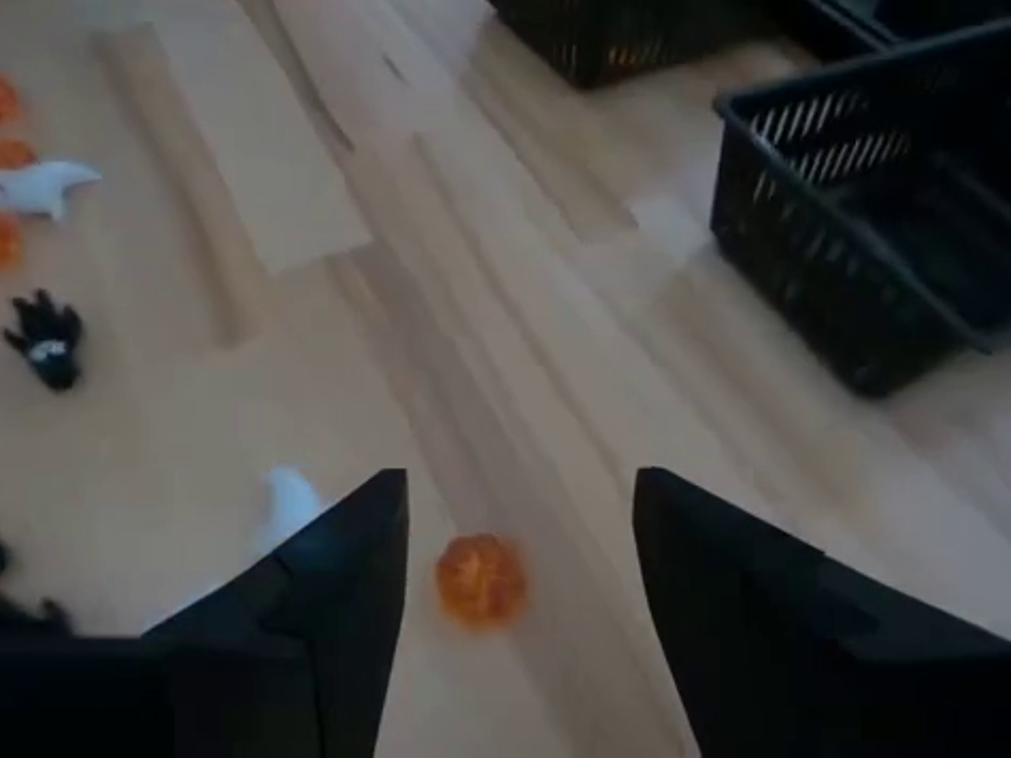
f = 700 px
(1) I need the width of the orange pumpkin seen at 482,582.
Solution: 2.4 cm
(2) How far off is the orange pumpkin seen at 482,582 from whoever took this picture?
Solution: 17.9 cm
